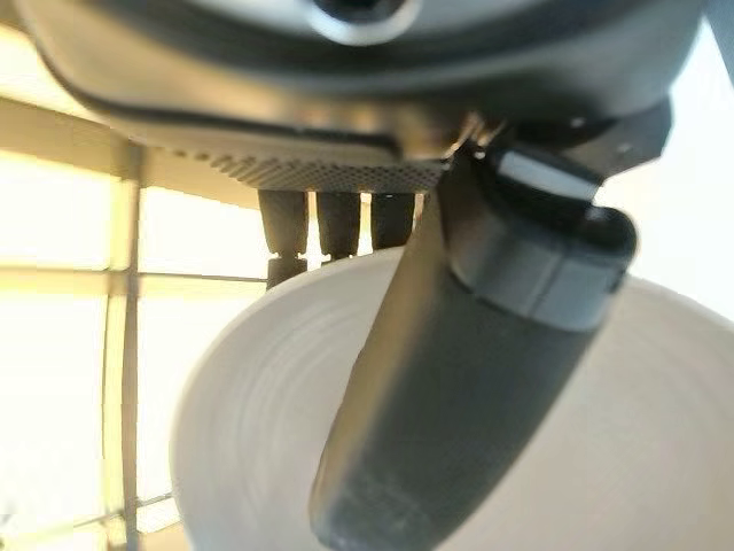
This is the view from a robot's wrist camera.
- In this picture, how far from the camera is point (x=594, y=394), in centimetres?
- The depth is 14.5 cm.
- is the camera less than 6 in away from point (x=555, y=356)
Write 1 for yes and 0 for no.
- 1
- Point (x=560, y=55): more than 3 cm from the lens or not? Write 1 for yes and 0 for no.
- 1
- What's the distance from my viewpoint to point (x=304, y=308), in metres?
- Roughly 0.121 m from the viewpoint.
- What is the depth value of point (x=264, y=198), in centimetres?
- It's 10.7 cm away.
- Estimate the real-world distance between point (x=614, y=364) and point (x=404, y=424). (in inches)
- I'd say 4.1 in.
